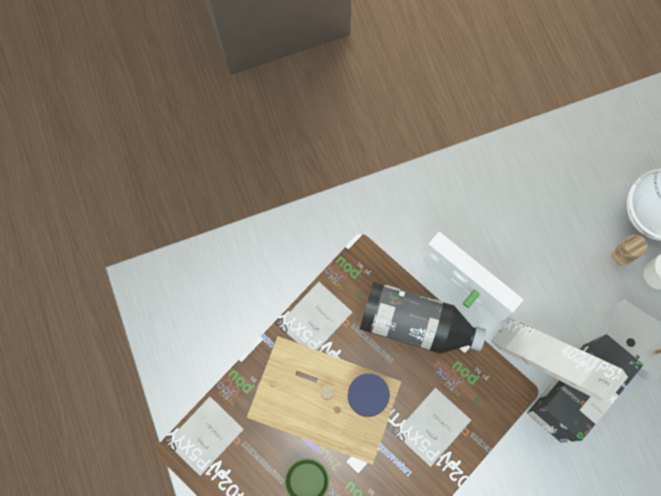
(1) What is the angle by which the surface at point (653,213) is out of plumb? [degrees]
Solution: 90
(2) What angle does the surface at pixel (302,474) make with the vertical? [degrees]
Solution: 90
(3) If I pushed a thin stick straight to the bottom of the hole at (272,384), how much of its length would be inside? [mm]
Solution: 5
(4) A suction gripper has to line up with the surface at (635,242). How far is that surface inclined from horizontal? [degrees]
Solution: 0
